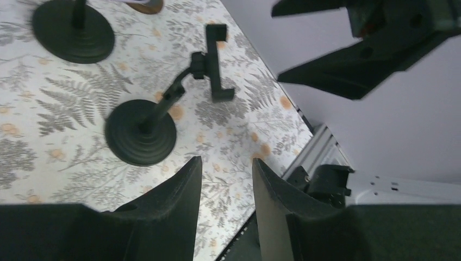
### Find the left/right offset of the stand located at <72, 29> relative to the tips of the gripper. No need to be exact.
Left by 25 centimetres

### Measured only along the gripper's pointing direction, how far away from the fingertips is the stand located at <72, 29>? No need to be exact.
27 centimetres

